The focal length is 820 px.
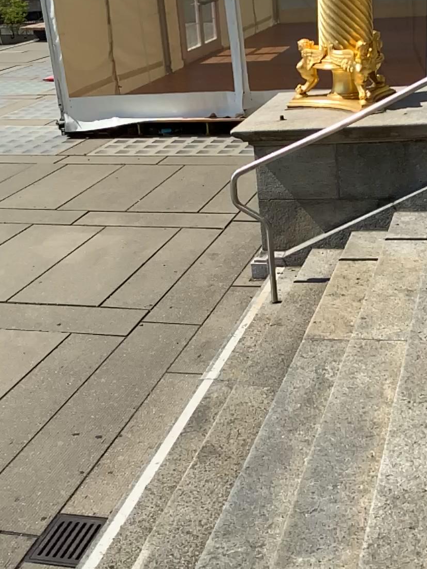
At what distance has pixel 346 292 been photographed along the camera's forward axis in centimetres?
484

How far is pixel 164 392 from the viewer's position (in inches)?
179

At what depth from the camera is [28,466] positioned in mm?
4194

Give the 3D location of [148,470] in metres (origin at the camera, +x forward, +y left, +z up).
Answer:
(3.80, 0.29, -0.84)

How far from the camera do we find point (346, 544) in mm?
2601

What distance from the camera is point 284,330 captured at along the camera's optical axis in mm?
4711

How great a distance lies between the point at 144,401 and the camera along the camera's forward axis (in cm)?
455

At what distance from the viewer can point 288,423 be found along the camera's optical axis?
362 cm

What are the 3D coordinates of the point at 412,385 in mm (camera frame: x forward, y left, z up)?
(3279, -798, -405)

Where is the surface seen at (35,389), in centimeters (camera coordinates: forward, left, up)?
(487, 102, -60)

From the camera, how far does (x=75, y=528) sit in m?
3.68

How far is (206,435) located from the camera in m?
3.89
